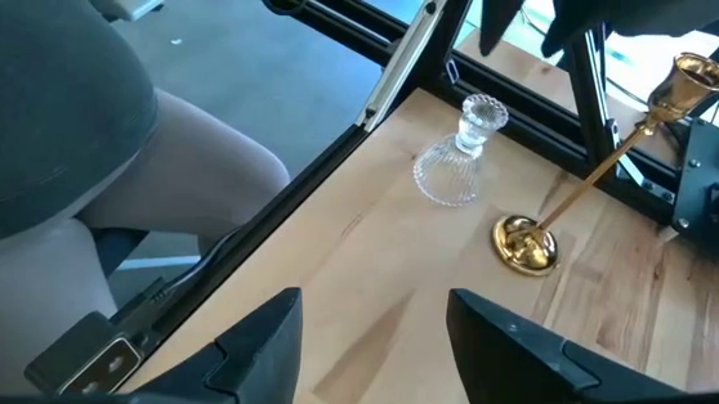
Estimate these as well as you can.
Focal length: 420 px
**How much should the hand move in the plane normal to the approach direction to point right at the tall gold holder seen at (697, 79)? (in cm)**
Aligning the claw with the tall gold holder seen at (697, 79) in the end effector's frame takes 18.9 cm right and 5.5 cm up.

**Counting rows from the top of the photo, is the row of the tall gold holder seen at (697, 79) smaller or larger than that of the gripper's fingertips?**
The row number is smaller for the tall gold holder seen at (697, 79).

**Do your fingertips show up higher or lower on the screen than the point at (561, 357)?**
The fingertips are higher in the image.

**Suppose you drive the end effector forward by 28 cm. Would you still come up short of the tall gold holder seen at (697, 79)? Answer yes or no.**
no

